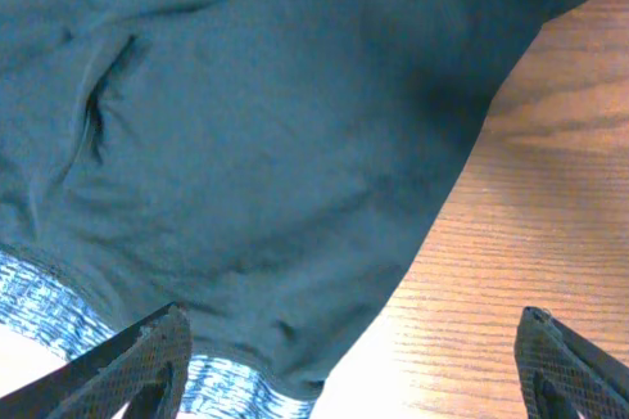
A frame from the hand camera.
Is the heather-grey waistband less than 59 centimetres from where the fingers end?
Yep
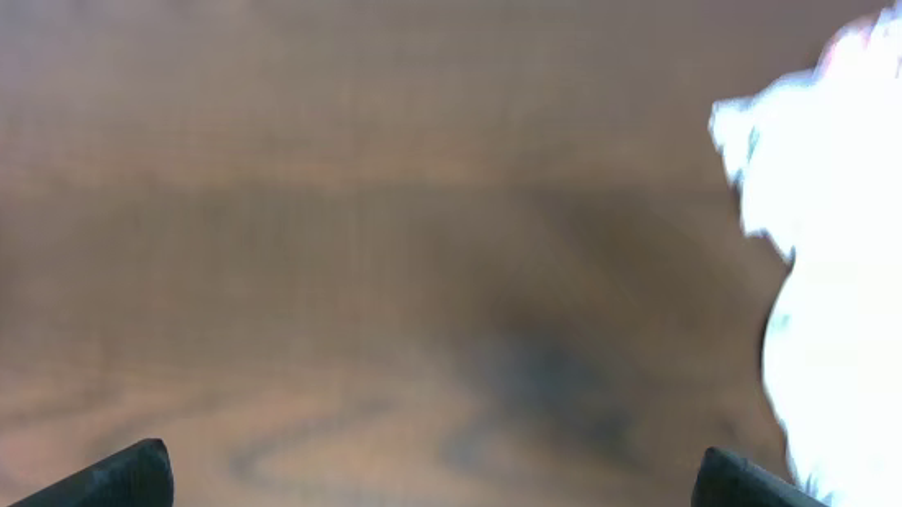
Is the cloth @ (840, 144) less than 80 centimetres from where the fingers end?
Yep
